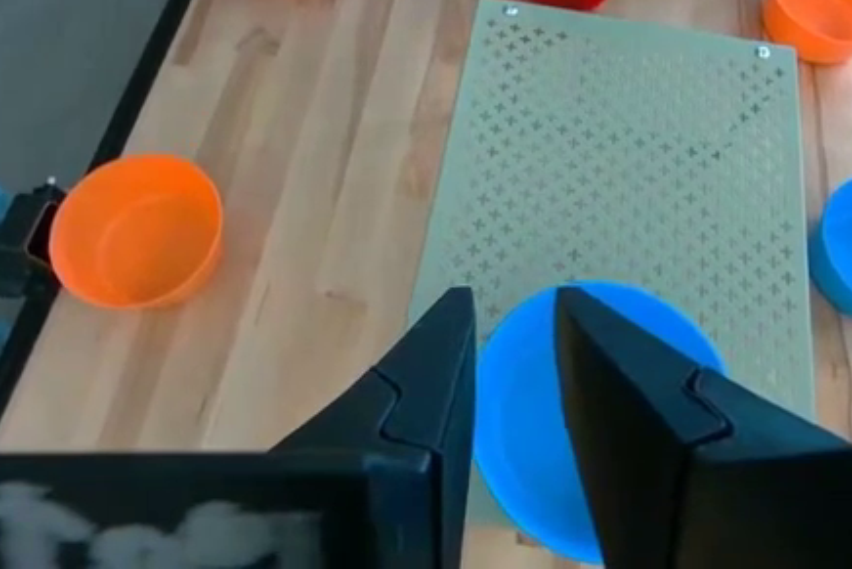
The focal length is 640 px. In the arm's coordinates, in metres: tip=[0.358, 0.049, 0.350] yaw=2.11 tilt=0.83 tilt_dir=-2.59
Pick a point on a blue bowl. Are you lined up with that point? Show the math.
Blue bowl: pixel (518, 433)
Where the gripper would land if lowered straight down: (497, 449)
Offset right in the picture: about 0.009 m
Offset up in the picture: about 0.007 m
Picture right, in the arm's axes = (cos(yaw), sin(yaw)) = (cos(2.11), sin(2.11)) = (-0.513, 0.858)
Picture up, in the arm's axes = (-sin(yaw), cos(yaw)) = (-0.858, -0.513)
Move = offset right * picture right + offset up * picture up = 0.009 * (-0.513, 0.858) + 0.007 * (-0.858, -0.513) = (-0.011, 0.004) m
New position = tip + move = (0.358, 0.049) + (-0.011, 0.004) = (0.347, 0.053) m
Length of the move = sqrt((-0.011)^2 + 0.004^2) = 0.012 m
Lined up (within 0.02 m)? 0.012 < 0.02, so yes
